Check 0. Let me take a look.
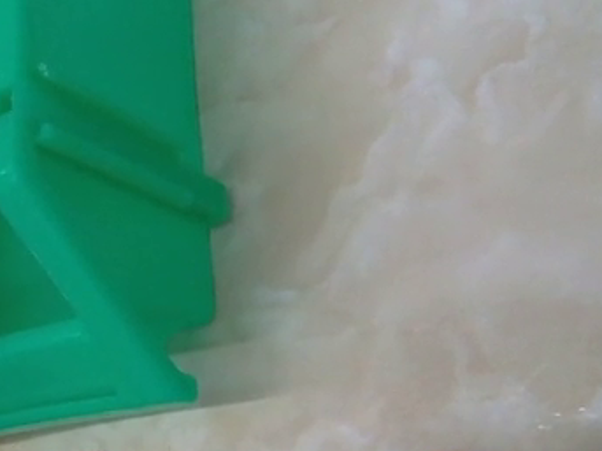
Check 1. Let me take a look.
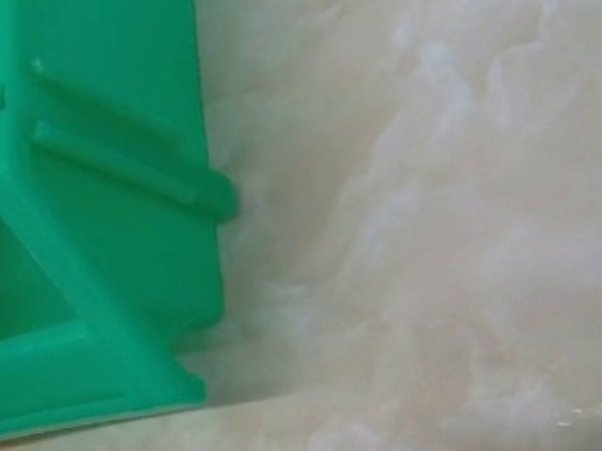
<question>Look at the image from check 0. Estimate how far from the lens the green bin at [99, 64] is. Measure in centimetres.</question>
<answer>I'd say 16.5 centimeters.</answer>
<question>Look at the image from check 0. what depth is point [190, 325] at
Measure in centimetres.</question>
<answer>Maybe 18.1 centimeters.</answer>
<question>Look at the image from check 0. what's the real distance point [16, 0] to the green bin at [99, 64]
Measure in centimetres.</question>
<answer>It's about 2.7 centimeters.</answer>
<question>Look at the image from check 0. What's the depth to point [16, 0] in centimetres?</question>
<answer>Point [16, 0] sits about 14.3 centimeters away.</answer>
